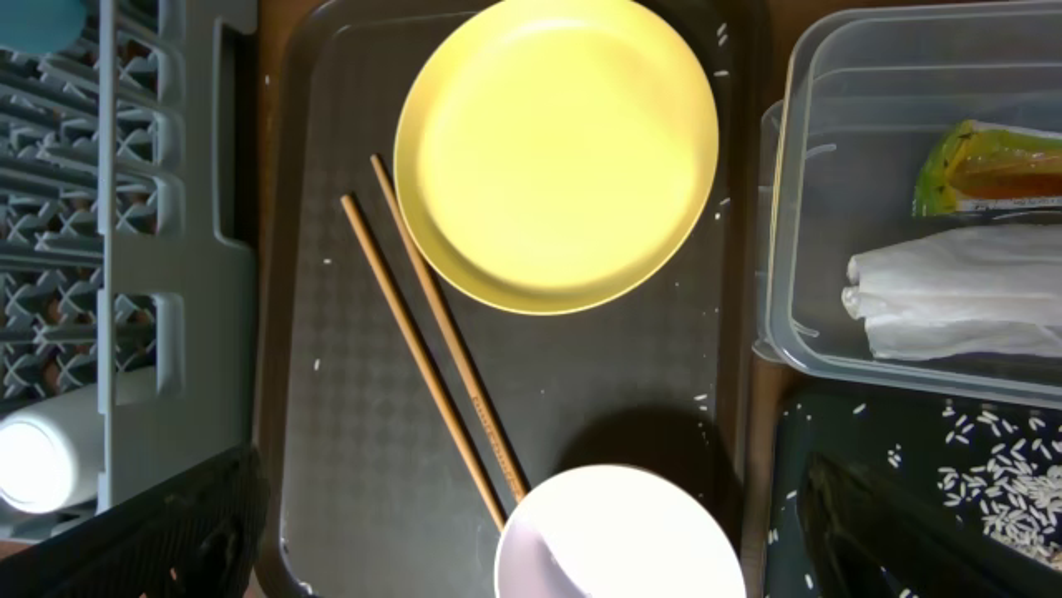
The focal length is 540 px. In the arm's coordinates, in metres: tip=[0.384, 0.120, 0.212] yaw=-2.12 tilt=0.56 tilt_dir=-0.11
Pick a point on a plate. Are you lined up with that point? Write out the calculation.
Plate: pixel (556, 150)
Where the gripper would land: (627, 385)
Offset right in the image ≈ -0.040 m
Offset up in the image ≈ 0.137 m
Image right, in the arm's axes = (cos(yaw), sin(yaw)) = (cos(-2.12), sin(-2.12)) = (-0.522, -0.853)
Image up, in the arm's axes = (-sin(yaw), cos(yaw)) = (0.853, -0.522)
Move = offset right × image right + offset up × image up = -0.040 × (-0.522, -0.853) + 0.137 × (0.853, -0.522) = (0.138, -0.037) m
Goal = tip + move = (0.384, 0.120) + (0.138, -0.037) = (0.522, 0.083) m
Length of the move = √(0.138² + (-0.037)²) = 0.143 m
Lined up (within 0.02 m)? 0.143 ≥ 0.02, so no
